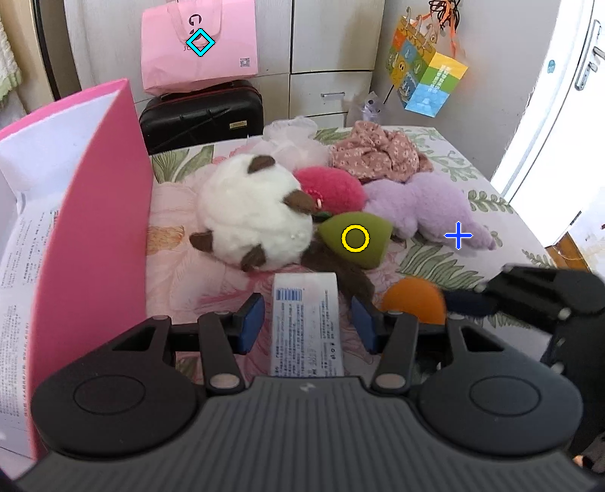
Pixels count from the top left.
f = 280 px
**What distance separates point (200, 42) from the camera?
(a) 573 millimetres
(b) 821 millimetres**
a

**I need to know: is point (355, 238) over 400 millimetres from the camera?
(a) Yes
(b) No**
b

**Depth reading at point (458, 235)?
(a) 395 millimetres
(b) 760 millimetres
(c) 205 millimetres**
c

